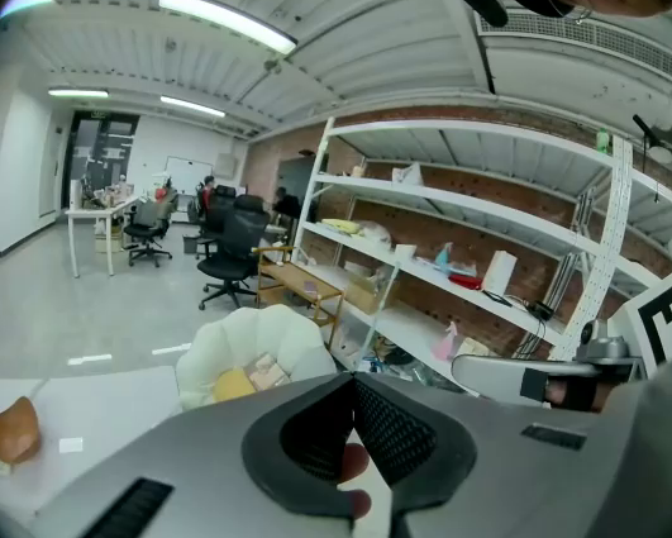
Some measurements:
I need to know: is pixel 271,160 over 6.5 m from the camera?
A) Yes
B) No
B) No
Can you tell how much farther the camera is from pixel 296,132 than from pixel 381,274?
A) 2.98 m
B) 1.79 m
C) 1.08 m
B) 1.79 m
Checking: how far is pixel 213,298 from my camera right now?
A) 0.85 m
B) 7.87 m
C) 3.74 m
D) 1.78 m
D) 1.78 m
